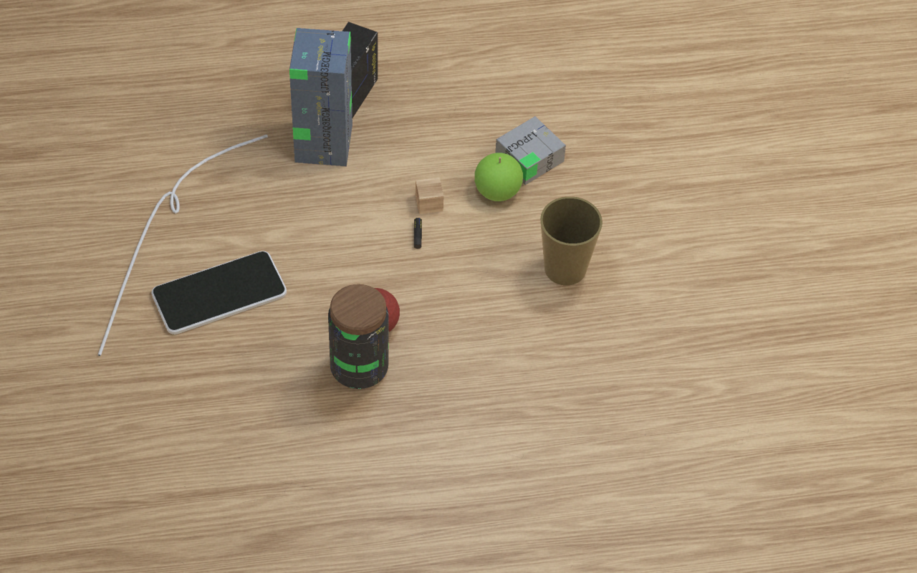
Prompt: what is distance between the battery at (418,233) and the cup at (569,238)
(Unit: metres) No need to be exact. Leave out the unit.
Response: 0.2

Prompt: In this photo, does the spot at (382,10) lie less than 2 m from the point the shot was taken from?
Response: no

Prompt: What is the depth value of the spot at (399,384)? (Unit: metres) No need to be exact. Leave out the unit.
Response: 2.4

